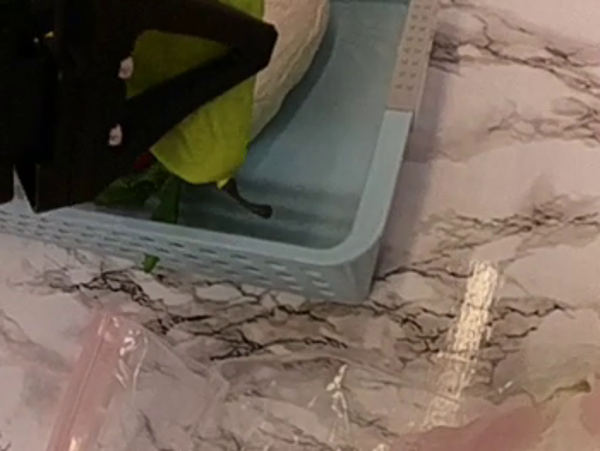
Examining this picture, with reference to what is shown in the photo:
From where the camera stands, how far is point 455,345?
0.258 metres

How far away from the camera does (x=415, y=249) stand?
0.924 feet

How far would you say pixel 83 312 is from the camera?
30.8 centimetres

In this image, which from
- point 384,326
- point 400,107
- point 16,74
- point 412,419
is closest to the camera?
point 16,74

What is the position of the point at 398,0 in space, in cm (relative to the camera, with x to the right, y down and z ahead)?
(5.9, -13.8, 34.1)

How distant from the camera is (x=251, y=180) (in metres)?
0.316

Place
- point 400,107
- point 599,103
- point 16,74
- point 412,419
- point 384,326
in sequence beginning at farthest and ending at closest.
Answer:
point 599,103 → point 384,326 → point 412,419 → point 400,107 → point 16,74

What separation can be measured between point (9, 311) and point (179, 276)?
114 mm

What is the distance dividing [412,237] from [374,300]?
0.037 metres

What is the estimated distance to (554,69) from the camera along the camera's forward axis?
30.9 cm

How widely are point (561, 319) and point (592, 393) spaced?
0.073 m

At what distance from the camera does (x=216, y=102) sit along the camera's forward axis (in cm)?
19.5

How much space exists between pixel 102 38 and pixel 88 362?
0.107 meters

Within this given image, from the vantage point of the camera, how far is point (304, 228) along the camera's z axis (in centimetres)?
29.6

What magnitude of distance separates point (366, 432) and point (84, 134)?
179 mm

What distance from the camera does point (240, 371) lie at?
0.903ft

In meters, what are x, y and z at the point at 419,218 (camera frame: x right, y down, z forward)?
(0.059, -0.004, 0.288)

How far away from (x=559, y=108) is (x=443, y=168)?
0.251 ft

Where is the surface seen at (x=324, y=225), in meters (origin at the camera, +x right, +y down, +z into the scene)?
(0.012, 0.000, 0.295)

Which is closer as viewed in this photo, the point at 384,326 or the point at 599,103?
the point at 384,326

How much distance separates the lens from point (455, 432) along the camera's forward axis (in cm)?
20.9

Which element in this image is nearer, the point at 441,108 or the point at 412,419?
the point at 412,419

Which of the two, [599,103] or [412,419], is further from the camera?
[599,103]
